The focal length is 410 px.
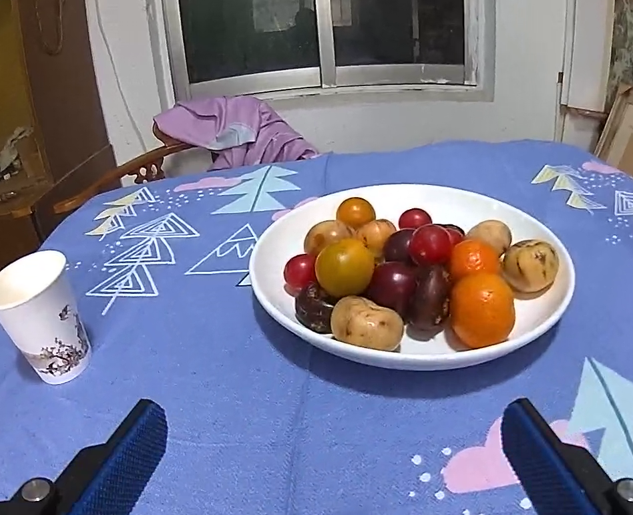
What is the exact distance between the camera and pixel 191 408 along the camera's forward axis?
240 mm

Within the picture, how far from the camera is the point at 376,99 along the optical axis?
4.409 feet

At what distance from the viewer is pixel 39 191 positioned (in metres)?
0.932

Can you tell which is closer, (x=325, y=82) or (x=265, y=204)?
(x=265, y=204)

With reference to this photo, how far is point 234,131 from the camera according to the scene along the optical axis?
106.5 cm

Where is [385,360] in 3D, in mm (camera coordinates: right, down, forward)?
(37, 55, 216)

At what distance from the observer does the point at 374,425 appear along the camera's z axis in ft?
0.720

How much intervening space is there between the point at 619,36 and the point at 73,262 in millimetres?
1818

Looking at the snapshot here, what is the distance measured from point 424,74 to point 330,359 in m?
1.407

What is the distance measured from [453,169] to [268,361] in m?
0.397

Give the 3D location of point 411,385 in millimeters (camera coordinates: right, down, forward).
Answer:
(59, 79, 243)

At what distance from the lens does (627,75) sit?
116.9 cm

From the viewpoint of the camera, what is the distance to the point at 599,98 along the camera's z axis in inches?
49.06

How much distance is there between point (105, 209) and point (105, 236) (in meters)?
0.080

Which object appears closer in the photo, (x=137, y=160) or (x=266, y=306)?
(x=266, y=306)

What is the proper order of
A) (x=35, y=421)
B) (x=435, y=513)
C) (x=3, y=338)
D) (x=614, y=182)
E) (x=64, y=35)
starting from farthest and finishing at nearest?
1. (x=64, y=35)
2. (x=614, y=182)
3. (x=3, y=338)
4. (x=35, y=421)
5. (x=435, y=513)

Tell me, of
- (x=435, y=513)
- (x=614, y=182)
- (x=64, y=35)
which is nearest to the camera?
(x=435, y=513)

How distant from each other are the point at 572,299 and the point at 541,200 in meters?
0.203

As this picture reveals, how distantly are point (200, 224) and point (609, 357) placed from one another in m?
0.429

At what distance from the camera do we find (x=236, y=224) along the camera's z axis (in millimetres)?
453

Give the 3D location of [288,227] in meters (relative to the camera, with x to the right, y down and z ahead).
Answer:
(-0.026, -0.028, 0.376)

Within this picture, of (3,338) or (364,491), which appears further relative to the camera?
(3,338)

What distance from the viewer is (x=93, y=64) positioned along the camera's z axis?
1168 mm
